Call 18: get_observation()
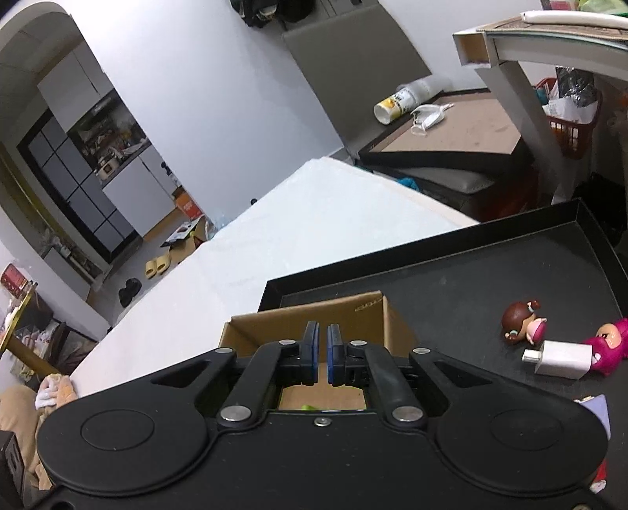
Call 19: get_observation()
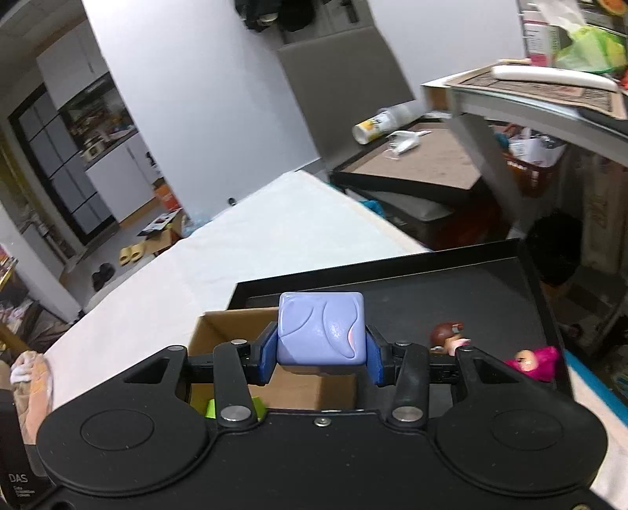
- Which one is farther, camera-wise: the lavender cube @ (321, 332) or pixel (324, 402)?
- pixel (324, 402)
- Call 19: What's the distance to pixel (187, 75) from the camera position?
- approximately 116.6 cm
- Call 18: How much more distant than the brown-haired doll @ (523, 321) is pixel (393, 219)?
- approximately 21.2 cm
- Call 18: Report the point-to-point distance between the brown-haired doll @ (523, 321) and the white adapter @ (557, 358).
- approximately 4.9 cm
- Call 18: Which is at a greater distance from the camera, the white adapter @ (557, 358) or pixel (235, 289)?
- pixel (235, 289)
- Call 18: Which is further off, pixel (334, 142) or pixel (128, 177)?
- pixel (128, 177)
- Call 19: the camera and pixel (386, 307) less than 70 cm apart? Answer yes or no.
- yes
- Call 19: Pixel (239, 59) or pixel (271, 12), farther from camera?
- pixel (239, 59)
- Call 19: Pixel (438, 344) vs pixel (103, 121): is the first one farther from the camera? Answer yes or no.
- no
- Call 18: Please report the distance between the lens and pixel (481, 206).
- approximately 42.6 cm
